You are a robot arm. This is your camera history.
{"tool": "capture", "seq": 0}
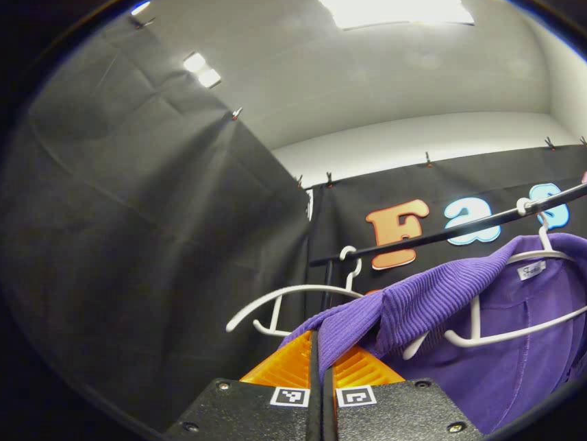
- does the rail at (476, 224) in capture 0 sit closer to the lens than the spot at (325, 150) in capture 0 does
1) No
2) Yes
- 2
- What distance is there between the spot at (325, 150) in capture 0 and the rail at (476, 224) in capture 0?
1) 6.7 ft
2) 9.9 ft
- 1
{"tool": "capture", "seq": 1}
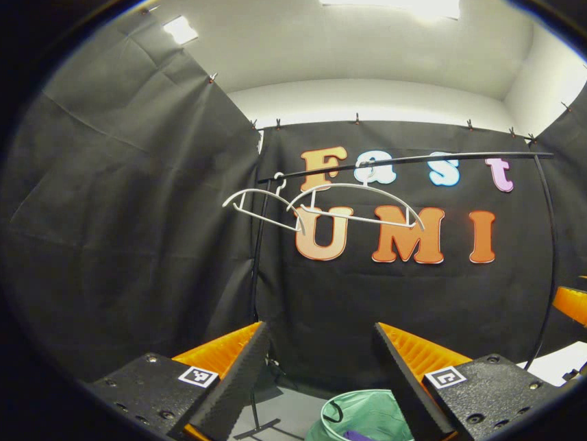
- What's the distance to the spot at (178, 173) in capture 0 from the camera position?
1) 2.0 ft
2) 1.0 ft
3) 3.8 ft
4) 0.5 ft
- 1
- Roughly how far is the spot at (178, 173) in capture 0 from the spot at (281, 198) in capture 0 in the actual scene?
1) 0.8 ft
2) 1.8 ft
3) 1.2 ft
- 2
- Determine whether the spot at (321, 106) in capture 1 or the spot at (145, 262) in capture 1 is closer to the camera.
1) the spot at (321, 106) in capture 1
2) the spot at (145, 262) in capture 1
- 2
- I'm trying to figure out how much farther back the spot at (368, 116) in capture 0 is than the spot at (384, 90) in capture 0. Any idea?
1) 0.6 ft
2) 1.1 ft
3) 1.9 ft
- 2
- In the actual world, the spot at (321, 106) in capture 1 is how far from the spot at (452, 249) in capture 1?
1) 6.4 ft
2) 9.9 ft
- 1
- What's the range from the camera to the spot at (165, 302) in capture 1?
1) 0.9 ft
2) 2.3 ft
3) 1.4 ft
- 2
